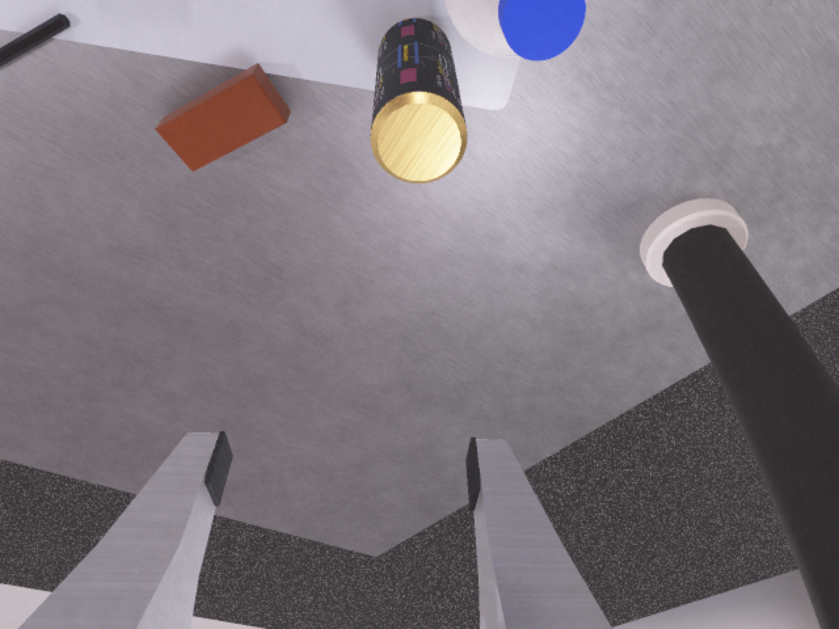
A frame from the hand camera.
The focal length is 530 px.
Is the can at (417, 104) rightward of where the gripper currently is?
Yes.
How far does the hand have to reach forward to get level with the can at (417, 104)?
0.196 meters in the pointing direction.
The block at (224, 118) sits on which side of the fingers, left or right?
Going by the photo, left.
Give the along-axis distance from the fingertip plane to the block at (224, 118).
That'd be 0.306 meters.
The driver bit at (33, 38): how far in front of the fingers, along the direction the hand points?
Approximately 0.319 meters.
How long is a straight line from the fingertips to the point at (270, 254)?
0.402 meters, roughly.
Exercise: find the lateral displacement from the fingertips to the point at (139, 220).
Probably 0.231 meters to the left.
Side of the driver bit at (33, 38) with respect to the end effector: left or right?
Pretty sure it's left.
